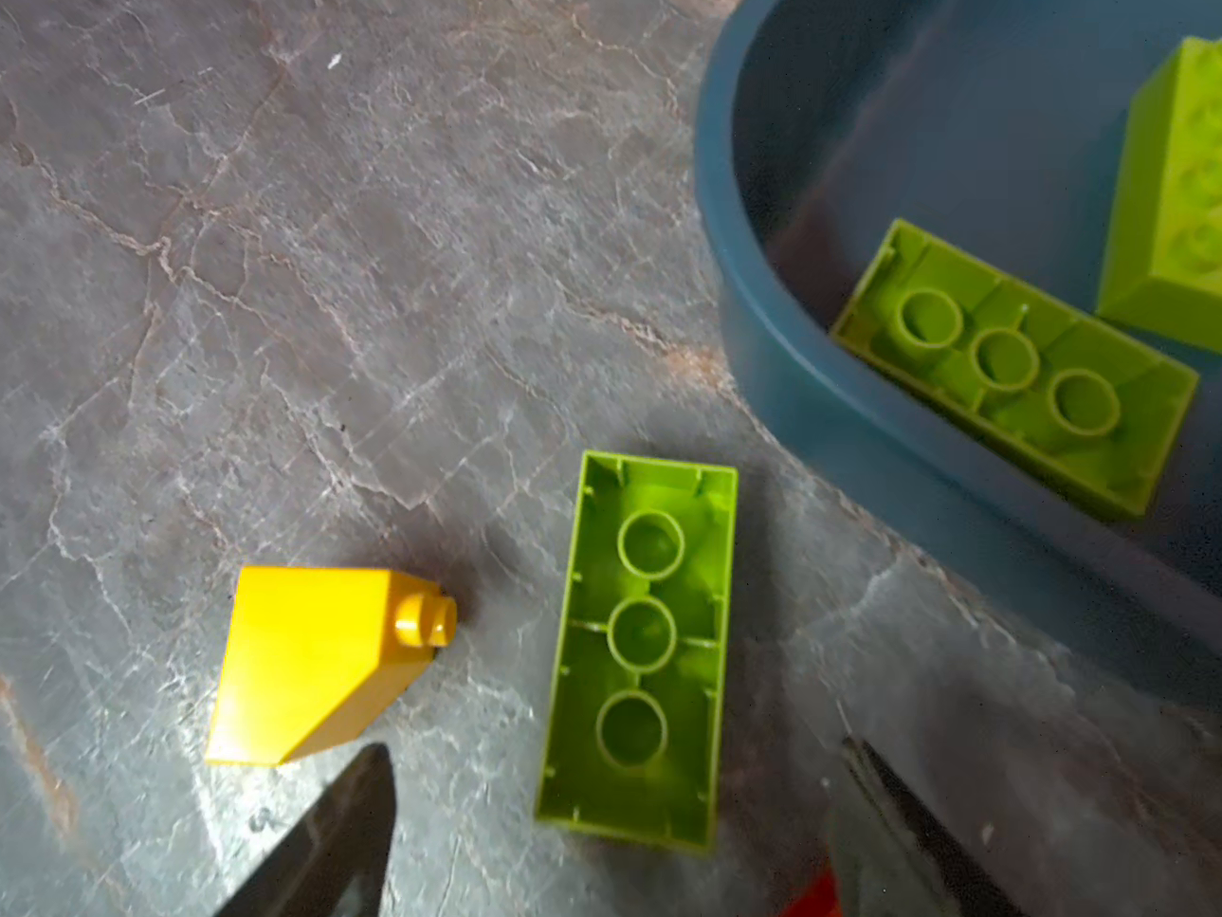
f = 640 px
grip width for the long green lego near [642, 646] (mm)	32
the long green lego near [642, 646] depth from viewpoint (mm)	124
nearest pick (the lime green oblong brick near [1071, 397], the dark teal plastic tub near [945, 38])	lime green oblong brick
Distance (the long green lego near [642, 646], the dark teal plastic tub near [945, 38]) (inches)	6.8
